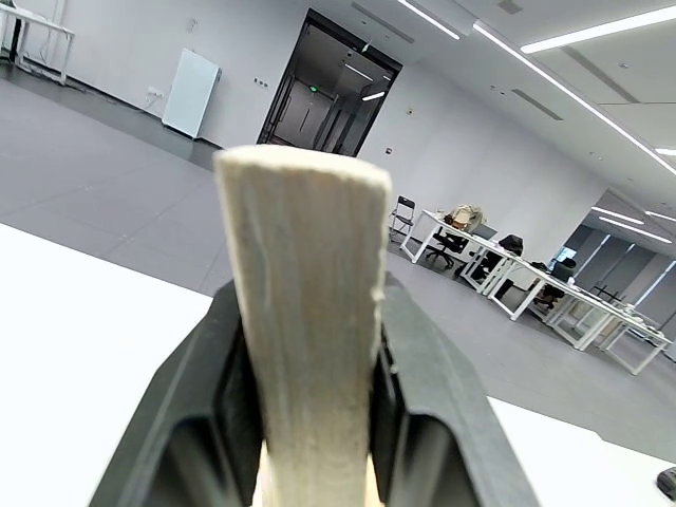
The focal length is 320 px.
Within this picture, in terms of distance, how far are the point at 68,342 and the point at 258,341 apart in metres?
0.352

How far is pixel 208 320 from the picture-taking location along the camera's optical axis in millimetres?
65

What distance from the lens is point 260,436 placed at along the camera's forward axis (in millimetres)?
70

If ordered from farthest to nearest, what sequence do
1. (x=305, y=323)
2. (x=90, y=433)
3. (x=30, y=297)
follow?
(x=30, y=297)
(x=90, y=433)
(x=305, y=323)

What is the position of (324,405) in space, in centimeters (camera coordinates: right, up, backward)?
(-0.1, -2.9, -6.5)

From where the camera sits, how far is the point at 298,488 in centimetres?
7.5

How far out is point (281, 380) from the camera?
64 mm

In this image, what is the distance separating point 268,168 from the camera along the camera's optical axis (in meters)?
0.052

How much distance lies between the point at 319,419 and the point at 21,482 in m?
0.269

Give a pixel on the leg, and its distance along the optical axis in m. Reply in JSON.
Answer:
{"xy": [307, 318], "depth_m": 0.059}

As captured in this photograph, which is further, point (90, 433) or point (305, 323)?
point (90, 433)

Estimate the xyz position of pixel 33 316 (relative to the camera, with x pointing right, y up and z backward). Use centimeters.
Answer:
(-29.4, -5.4, -31.6)

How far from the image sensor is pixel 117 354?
0.326 metres

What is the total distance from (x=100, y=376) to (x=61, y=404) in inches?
1.53

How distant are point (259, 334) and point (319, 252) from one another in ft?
0.064

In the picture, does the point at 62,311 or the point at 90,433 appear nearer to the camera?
the point at 90,433

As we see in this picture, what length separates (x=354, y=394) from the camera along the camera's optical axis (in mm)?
64

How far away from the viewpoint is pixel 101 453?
0.245 meters
